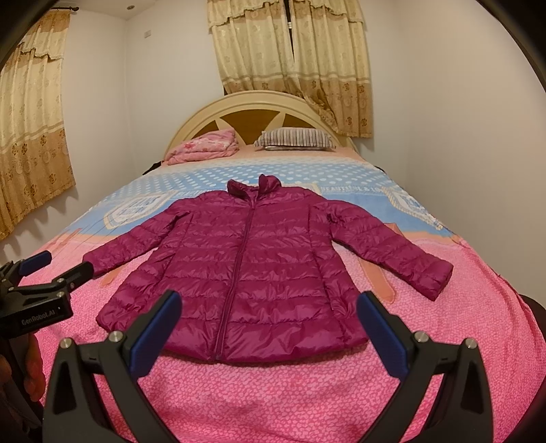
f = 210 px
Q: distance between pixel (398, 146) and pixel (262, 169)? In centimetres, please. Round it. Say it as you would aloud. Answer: One hundred fifty-four centimetres
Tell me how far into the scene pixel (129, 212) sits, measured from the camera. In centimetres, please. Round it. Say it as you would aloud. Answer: Eighty centimetres
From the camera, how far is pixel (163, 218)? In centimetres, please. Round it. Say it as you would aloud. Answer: Fifty-eight centimetres
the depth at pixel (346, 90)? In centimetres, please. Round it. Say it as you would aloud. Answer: One hundred forty-three centimetres
